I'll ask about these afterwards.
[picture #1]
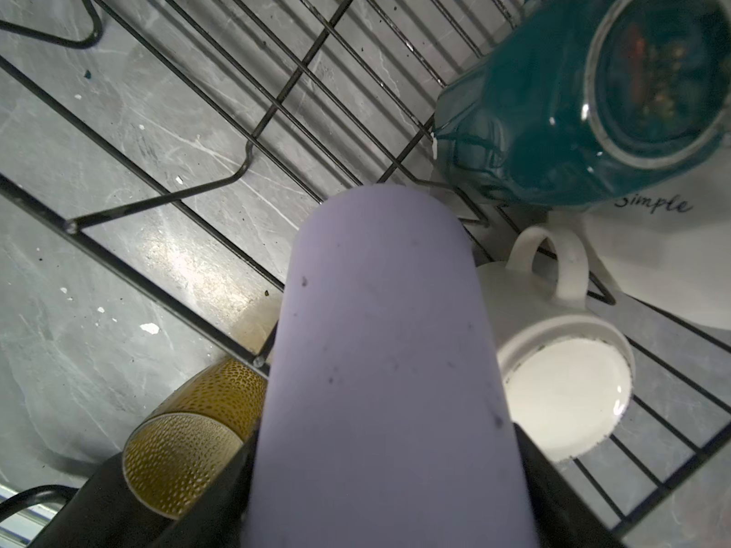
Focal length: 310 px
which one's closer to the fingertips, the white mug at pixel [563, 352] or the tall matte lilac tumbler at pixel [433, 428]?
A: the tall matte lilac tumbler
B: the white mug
A
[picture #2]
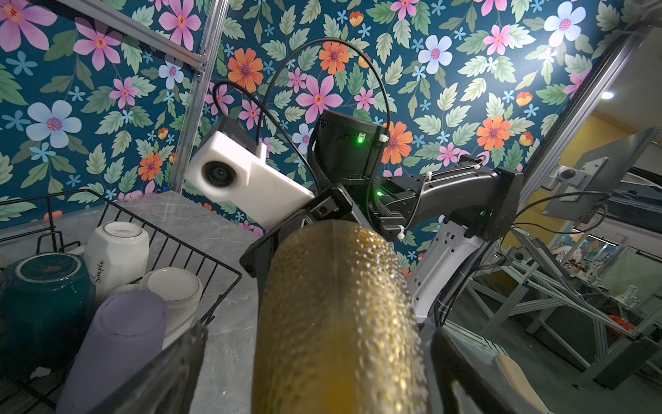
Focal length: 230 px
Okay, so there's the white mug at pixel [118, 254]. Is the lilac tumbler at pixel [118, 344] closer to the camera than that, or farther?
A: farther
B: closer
B
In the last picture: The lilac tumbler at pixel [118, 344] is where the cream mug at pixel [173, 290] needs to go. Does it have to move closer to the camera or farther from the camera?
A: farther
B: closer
B
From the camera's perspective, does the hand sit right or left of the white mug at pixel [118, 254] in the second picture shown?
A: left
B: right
B
